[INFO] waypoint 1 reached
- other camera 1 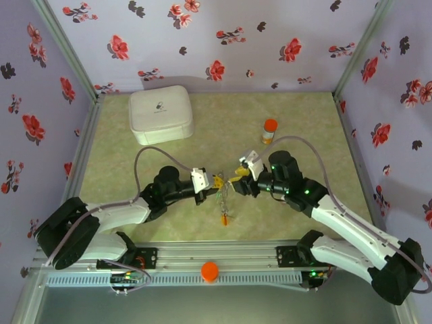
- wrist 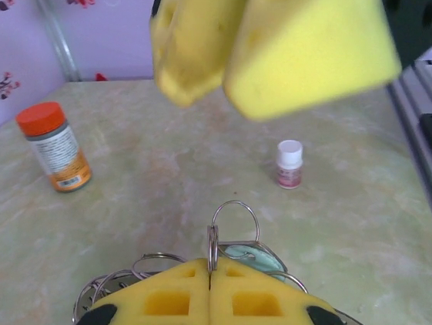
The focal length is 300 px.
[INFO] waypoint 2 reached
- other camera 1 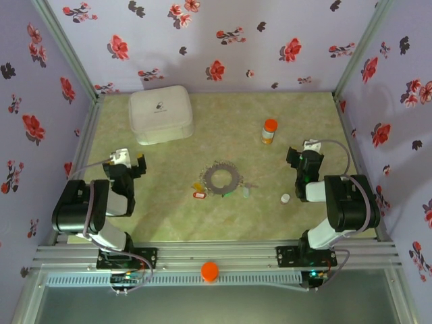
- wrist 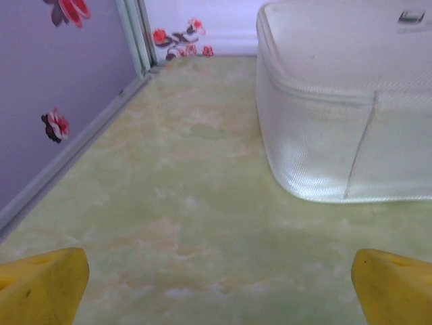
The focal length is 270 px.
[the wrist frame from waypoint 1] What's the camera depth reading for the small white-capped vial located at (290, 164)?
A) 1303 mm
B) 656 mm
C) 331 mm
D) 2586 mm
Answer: C)
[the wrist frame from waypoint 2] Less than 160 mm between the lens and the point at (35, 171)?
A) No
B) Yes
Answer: A)
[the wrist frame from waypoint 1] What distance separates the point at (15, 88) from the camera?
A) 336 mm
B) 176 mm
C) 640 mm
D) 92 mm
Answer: C)
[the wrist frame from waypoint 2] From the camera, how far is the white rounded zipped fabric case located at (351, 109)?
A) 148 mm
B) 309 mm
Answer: A)
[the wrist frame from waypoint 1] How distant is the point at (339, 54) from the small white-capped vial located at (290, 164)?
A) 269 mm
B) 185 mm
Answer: A)
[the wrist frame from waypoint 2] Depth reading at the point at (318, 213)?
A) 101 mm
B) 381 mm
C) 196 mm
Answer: C)
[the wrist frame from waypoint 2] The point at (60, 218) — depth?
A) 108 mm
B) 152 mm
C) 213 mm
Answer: C)
